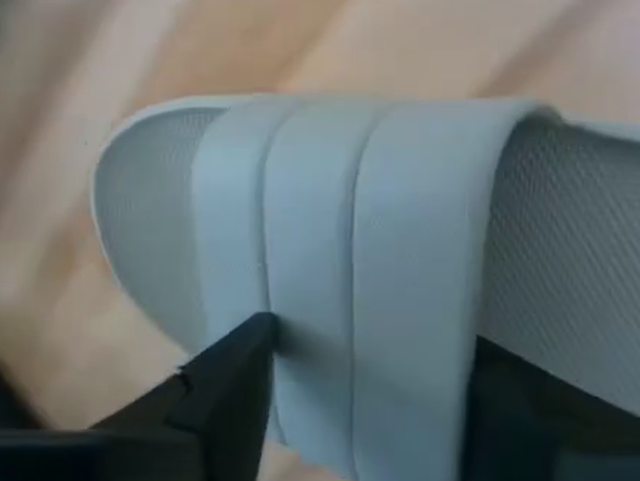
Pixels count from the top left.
From the camera's point of view, is the spot at (597, 86) or the spot at (76, 210) farther away?
Answer:
spot at (76, 210)
The spot at (144, 15) vs the spot at (529, 92), which is nearer the lens?
Answer:
spot at (529, 92)
From the camera, how far is the spot at (518, 434) (millimetres)? Roughly is fine. Number only.
Answer:
66
When you look at this photo, can you tell me which of the two, the spot at (302, 175) or the spot at (198, 3), is positioned farther away from the camera that took it?
Answer:
spot at (198, 3)
Next, the distance between the spot at (518, 434) and the spot at (597, 86). Report lengths in millimetres. Roughly is fine. Number only.
Answer:
124
What is the Euclidean distance between the spot at (529, 92) and the spot at (302, 175) (millimetres)? Roughly is fine. Number only.
Answer:
99
